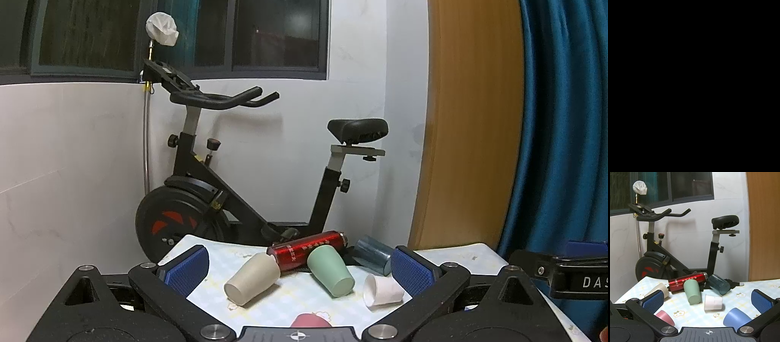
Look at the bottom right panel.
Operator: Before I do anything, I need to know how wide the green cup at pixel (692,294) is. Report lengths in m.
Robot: 0.059
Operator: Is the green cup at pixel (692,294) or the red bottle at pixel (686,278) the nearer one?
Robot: green cup
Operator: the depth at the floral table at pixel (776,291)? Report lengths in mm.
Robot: 523
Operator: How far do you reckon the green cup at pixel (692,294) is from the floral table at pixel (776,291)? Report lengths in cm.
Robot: 36.1
